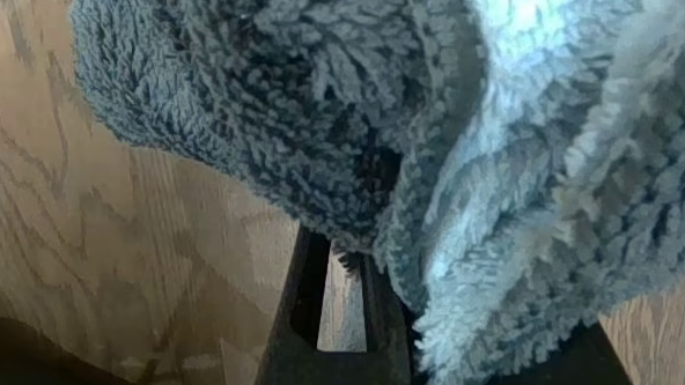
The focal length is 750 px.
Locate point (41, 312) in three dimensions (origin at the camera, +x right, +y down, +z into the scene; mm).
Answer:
(-225, 88, 556)

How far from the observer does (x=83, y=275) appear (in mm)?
541

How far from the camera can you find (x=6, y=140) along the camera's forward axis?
493mm

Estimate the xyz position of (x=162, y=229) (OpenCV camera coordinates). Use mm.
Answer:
(-128, 25, 523)

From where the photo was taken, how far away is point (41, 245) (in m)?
0.530

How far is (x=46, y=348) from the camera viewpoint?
0.571 m

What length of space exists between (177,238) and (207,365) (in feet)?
0.370

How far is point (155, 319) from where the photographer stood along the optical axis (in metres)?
0.558

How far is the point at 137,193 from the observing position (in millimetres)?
510

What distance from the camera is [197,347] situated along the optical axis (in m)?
0.569

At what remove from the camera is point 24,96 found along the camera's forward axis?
47.8 centimetres

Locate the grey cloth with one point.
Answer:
(441, 17)
